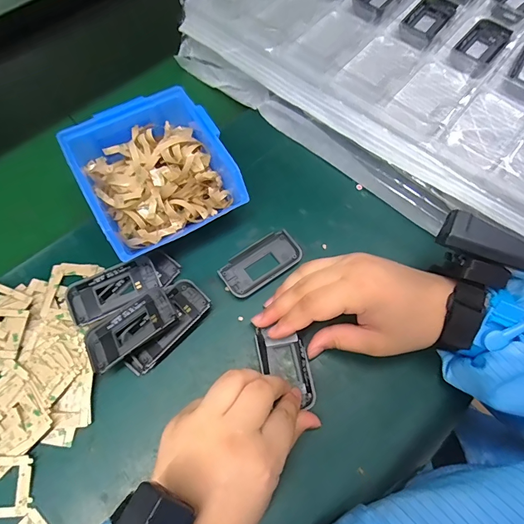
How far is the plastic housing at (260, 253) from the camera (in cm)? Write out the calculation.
Edge pixels: (225, 287), (295, 240)
Physical span ≈ 7.7 cm
Span in pixels = √((295 - 225)² + (287 - 240)²) = 84 px
Focal length ≈ 370 px
Distance from the camera = focal length · physical span / span in pixels = 370 · 7.7 / 84 = 33.9 cm
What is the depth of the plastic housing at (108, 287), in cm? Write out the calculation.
Edge pixels: (69, 310), (156, 272)
Physical span ≈ 8.2 cm
Span in pixels = √((156 - 69)² + (310 - 272)²) = 95 px
Distance from the camera = focal length · physical span / span in pixels = 370 · 8.2 / 95 = 31.9 cm
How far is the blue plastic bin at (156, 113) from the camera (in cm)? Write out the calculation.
Edge pixels: (84, 198), (220, 131)
Physical span ≈ 13.7 cm
Span in pixels = √((220 - 84)² + (198 - 131)²) = 152 px
Distance from the camera = focal length · physical span / span in pixels = 370 · 13.7 / 152 = 33.3 cm
